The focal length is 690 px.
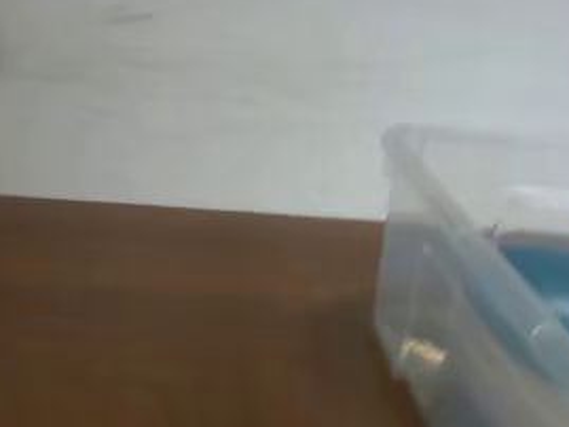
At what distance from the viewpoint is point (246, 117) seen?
2.028ft

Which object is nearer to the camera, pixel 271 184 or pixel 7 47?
pixel 7 47

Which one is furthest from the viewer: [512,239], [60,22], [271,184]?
[271,184]

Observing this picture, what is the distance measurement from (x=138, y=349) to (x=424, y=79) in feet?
1.158

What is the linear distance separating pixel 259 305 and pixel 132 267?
104 millimetres

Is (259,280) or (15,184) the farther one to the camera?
(15,184)

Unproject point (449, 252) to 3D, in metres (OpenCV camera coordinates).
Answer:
(0.078, 0.020, 0.356)

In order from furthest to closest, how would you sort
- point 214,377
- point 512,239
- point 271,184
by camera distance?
point 271,184, point 512,239, point 214,377

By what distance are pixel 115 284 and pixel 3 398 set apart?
0.145m

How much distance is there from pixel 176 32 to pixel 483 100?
27.5 centimetres

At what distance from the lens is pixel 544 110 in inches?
25.88

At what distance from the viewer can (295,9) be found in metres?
0.588

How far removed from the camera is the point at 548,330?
26.5 centimetres

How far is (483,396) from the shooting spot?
0.335 m

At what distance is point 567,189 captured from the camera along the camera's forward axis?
504 mm

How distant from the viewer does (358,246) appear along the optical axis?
61.8 centimetres

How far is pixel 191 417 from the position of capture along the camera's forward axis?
0.384m

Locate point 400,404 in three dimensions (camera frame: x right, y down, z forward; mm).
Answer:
(67, 115, 428)

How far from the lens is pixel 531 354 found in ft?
0.886

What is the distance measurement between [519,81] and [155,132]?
12.53 inches

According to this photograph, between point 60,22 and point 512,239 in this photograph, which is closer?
point 512,239

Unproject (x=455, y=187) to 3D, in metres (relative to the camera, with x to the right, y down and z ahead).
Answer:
(0.111, -0.017, 0.490)

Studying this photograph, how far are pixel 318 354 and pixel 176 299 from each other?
0.109 metres
